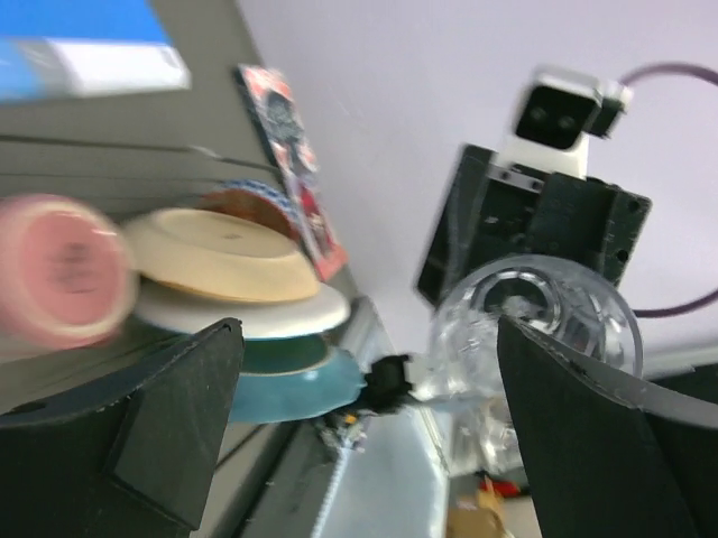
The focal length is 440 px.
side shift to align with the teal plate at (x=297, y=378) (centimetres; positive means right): -6
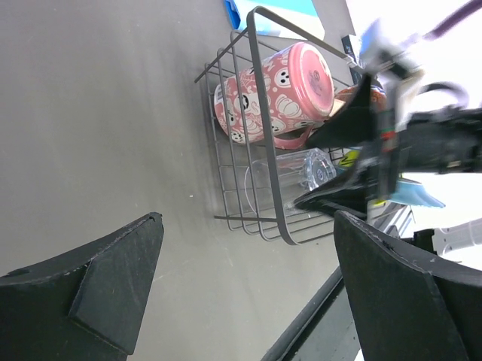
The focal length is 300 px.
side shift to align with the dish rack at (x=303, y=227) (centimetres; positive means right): +10
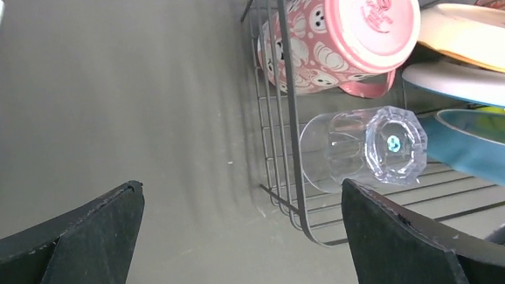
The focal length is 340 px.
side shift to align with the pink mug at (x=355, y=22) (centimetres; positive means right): +8
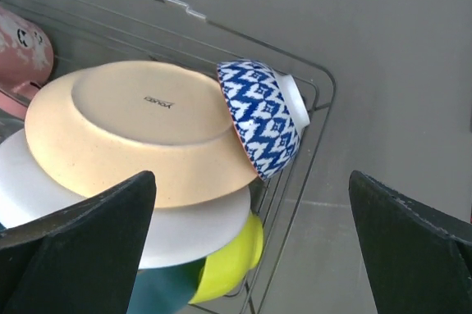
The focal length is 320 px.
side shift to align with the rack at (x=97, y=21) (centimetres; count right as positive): -19
